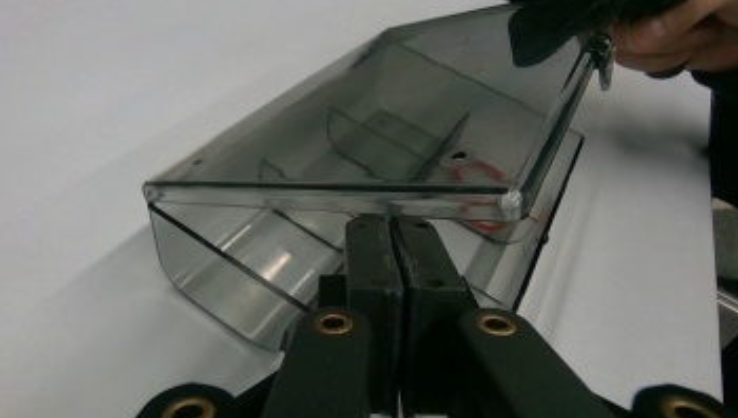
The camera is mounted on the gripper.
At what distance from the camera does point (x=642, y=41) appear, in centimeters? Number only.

25.0

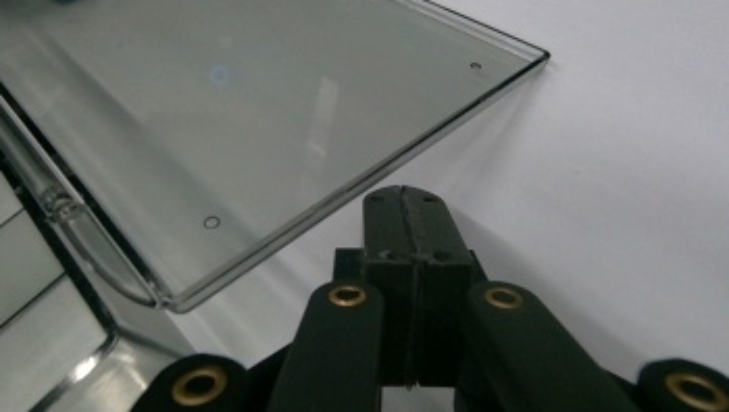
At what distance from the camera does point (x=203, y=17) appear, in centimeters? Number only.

17.9

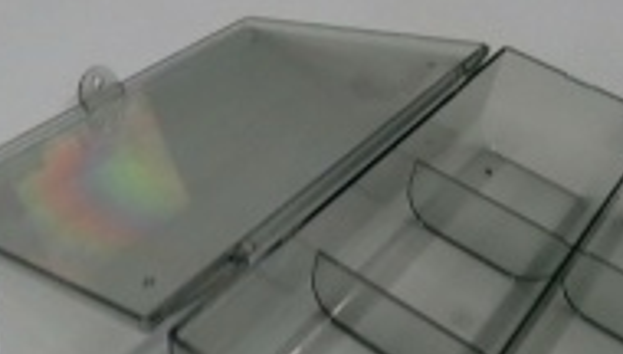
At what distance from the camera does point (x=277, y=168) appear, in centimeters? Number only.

28.0

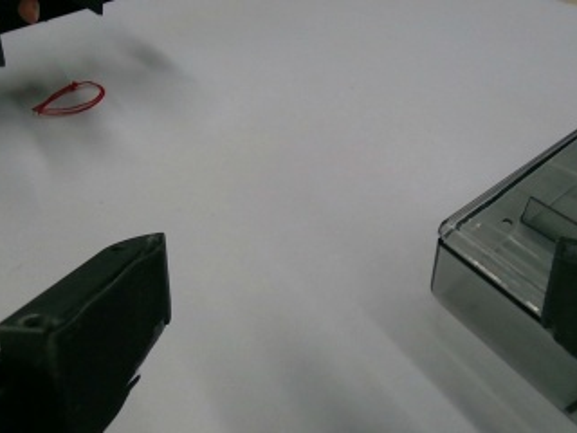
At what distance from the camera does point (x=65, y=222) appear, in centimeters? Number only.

24.2

